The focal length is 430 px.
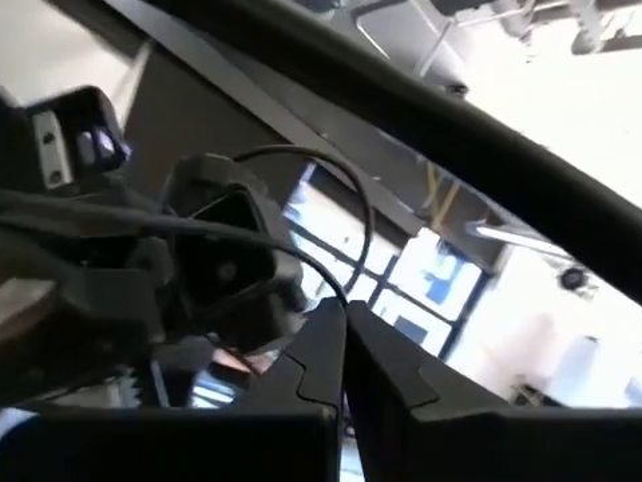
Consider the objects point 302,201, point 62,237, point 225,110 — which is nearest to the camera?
point 62,237

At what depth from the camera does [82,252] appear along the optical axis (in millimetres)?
145

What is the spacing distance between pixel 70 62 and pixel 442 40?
2.417m

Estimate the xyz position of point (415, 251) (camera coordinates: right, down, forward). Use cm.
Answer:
(98.7, 10.6, 460.7)

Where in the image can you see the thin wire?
(331, 276)

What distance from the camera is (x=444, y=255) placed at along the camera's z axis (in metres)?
4.805

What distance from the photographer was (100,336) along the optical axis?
144 mm

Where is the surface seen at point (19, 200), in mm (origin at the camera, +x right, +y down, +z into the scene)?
(-85, -11, 116)

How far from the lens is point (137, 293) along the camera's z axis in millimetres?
150

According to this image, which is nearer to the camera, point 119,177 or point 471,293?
point 119,177

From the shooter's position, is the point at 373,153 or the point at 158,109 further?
the point at 373,153

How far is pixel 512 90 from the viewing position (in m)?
2.915

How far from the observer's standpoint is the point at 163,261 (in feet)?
0.570

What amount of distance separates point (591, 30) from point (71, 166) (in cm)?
249.4

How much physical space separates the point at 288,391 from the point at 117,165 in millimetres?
181

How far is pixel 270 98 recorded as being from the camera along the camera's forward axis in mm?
3454

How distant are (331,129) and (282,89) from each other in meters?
0.556

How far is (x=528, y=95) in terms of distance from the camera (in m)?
2.860
